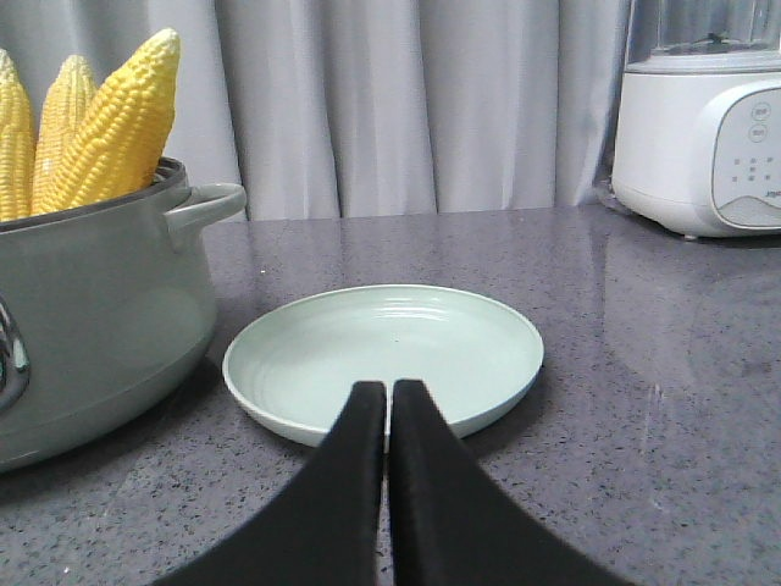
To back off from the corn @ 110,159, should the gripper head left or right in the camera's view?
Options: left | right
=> right
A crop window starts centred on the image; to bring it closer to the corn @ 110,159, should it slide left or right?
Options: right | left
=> left
